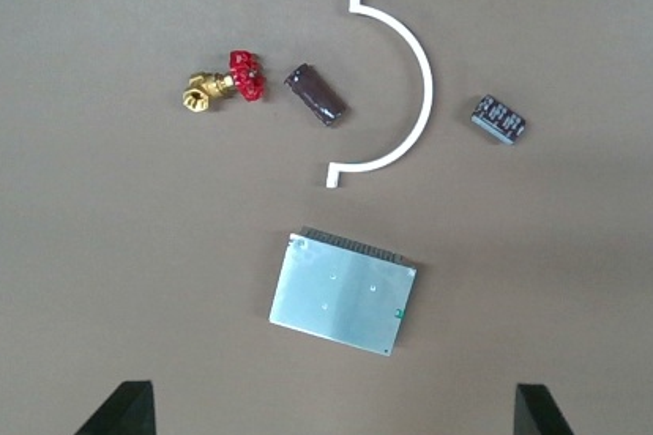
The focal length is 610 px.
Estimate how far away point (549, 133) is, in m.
0.612
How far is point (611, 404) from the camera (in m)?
0.658
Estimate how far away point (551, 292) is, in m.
0.641
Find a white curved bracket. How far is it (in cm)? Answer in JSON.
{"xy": [358, 7], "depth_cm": 58.5}
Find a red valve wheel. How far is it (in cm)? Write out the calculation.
Position in the image: (246, 70)
Edges: (239, 50), (255, 100)
Span in the image = sqrt((255 - 239)^2 + (100 - 50)^2) = 52 px
Actual span ≈ 4.9 cm
Depth = focal length * actual span / span in the image = 610 * 4.9 / 52 = 57.5 cm
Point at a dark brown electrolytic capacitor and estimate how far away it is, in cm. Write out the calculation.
Position in the image: (306, 81)
Edges: (295, 71), (339, 117)
Span in the image = sqrt((339 - 295)^2 + (117 - 71)^2) = 64 px
Actual span ≈ 6.1 cm
Depth = focal length * actual span / span in the image = 610 * 6.1 / 64 = 58.1 cm
